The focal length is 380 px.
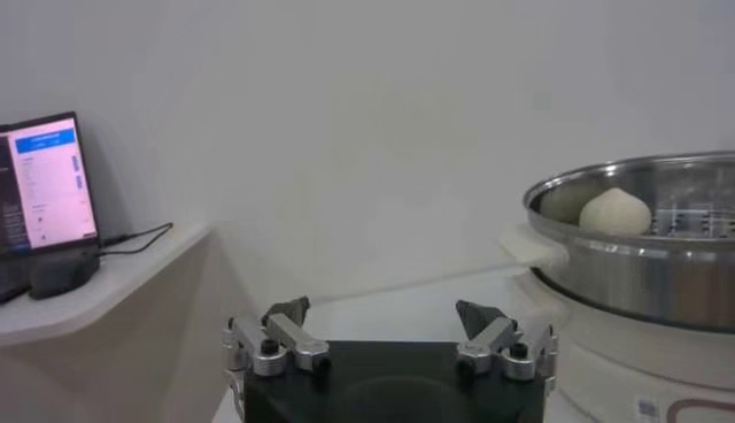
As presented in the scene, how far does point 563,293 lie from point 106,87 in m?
0.78

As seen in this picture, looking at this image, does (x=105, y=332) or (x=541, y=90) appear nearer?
(x=541, y=90)

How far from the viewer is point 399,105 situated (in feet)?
2.18

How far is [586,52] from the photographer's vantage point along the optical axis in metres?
0.64

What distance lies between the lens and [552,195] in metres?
0.48

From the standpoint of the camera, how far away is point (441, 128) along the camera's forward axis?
26.52 inches

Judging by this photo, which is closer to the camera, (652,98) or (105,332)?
(652,98)

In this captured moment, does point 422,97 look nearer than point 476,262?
Yes

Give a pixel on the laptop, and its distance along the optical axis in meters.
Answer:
(40, 184), 0.652 meters

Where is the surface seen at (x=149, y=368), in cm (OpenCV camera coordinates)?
(-48.2, 34.0, 82.2)

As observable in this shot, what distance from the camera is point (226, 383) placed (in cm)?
83.3

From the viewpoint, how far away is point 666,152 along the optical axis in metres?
0.67

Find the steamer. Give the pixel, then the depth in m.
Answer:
(643,264), 0.292 m

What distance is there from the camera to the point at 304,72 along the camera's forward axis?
2.135 feet

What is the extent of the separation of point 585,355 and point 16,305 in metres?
0.67

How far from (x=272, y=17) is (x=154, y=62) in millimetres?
222

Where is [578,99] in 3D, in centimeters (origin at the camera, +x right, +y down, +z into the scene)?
(36.6, -19.9, 65.7)

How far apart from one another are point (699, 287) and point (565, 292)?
104mm

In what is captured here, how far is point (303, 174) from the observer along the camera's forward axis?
2.287 feet
